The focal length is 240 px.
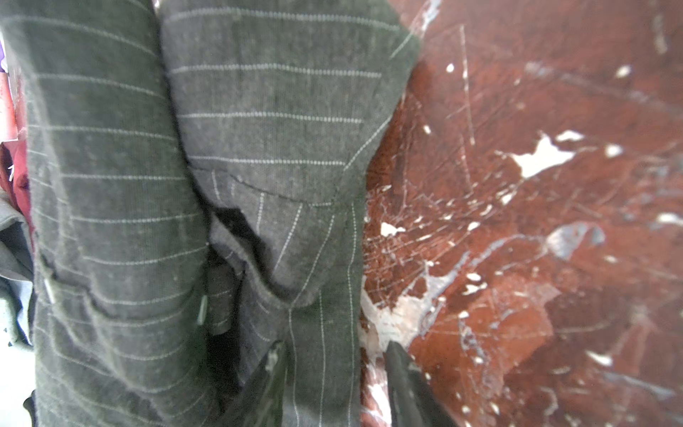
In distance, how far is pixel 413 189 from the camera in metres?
0.088

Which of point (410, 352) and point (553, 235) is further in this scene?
point (410, 352)

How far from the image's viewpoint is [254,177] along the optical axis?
7.2 centimetres

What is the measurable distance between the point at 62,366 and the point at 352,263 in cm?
13.6

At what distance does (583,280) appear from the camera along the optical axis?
0.067 metres

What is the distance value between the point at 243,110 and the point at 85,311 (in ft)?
0.311

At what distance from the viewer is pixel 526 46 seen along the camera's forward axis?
0.225 ft

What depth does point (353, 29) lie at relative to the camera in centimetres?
6.3

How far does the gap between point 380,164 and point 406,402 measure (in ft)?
0.238

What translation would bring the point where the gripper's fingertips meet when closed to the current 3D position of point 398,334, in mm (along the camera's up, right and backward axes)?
(6, 27, -2)

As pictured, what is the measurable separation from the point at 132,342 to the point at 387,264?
0.091m

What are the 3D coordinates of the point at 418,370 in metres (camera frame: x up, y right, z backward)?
(-0.044, 0.026, -0.073)

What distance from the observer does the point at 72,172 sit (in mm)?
65

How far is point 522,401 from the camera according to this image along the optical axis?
0.077 meters

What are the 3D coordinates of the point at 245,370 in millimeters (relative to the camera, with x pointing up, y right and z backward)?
(-67, -40, -111)

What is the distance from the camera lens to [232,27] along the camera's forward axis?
0.202 feet

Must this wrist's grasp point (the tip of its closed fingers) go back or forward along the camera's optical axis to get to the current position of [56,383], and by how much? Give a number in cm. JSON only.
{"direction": "forward", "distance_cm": 2.0}

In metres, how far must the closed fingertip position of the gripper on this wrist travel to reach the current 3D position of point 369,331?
0.019

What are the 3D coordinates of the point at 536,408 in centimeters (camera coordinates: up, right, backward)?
(-5.7, 6.4, -7.5)

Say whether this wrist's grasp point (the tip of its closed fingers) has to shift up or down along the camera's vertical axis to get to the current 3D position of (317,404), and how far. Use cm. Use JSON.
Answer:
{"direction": "down", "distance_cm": 2.3}

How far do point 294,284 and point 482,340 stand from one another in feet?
0.218

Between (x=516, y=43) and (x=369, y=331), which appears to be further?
(x=369, y=331)

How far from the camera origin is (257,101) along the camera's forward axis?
0.218ft

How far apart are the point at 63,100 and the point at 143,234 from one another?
0.036m

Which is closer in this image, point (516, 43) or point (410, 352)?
point (516, 43)
